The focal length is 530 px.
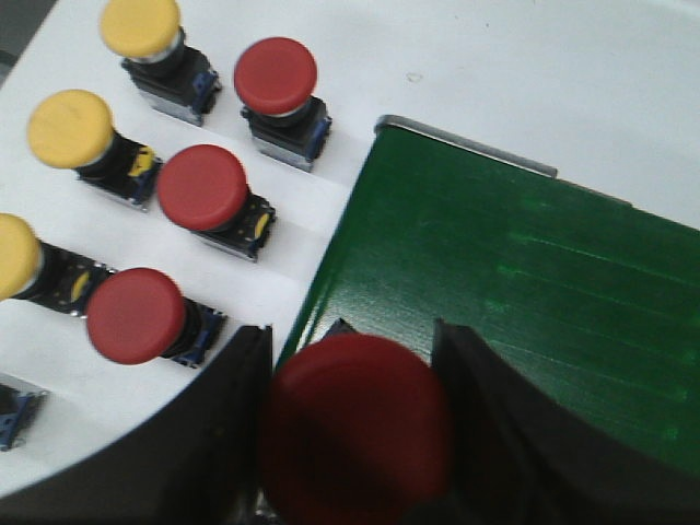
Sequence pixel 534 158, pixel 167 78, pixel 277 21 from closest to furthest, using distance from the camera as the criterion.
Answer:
pixel 167 78
pixel 534 158
pixel 277 21

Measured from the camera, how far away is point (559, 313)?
0.212 meters

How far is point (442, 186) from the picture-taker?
0.745 feet

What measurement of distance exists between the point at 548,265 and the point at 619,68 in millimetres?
168

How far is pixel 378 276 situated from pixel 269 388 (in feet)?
0.382

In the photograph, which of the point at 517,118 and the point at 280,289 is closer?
the point at 280,289

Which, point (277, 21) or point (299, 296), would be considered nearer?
point (299, 296)

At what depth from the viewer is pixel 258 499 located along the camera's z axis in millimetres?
109

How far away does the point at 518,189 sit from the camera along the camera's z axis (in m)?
0.225

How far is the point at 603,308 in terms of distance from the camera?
212 mm

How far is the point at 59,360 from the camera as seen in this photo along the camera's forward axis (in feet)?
0.936

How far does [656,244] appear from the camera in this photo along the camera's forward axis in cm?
21.7

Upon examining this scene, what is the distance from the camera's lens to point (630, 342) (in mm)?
208

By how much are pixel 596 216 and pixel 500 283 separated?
0.049m

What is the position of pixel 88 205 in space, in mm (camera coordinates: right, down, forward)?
(-150, -19, 307)

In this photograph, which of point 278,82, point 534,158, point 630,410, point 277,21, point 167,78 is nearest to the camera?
point 630,410

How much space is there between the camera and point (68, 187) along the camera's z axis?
1.019ft

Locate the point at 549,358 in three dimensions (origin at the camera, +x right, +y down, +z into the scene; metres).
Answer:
(0.077, 0.046, 0.208)

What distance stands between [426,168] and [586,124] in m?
0.135

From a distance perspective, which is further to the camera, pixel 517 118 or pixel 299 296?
pixel 517 118

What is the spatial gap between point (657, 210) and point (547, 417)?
256 millimetres

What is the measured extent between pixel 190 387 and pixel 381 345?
36mm

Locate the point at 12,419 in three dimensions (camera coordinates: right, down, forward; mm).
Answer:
(-160, 86, 256)
